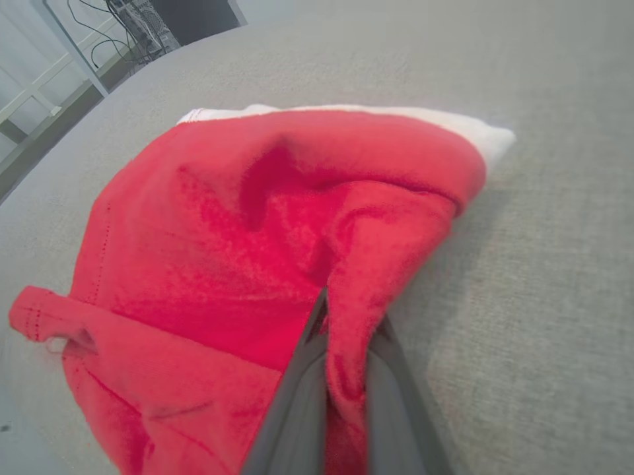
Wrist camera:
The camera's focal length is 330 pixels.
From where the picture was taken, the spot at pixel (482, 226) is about 12.6cm away.
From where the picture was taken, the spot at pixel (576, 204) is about 11.4cm away.
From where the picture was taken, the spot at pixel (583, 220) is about 11.0cm away.
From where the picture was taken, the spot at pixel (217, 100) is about 33.1cm away.
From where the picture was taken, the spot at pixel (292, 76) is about 29.1cm away.
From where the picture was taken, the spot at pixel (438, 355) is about 10.9cm away.
